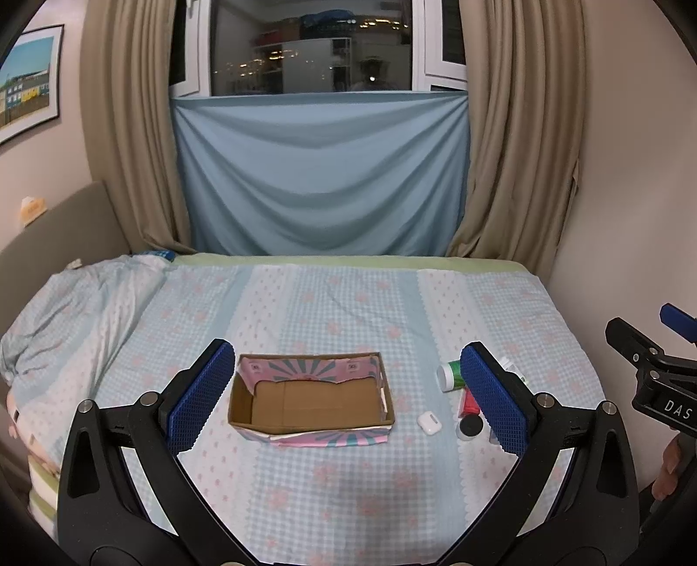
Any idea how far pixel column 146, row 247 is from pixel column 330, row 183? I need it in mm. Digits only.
970
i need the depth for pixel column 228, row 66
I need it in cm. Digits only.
82.0
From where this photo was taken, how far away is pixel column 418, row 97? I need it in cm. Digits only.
83.6
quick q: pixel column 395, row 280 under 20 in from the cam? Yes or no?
no
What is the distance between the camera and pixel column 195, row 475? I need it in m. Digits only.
0.362
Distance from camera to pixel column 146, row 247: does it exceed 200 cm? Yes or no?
no
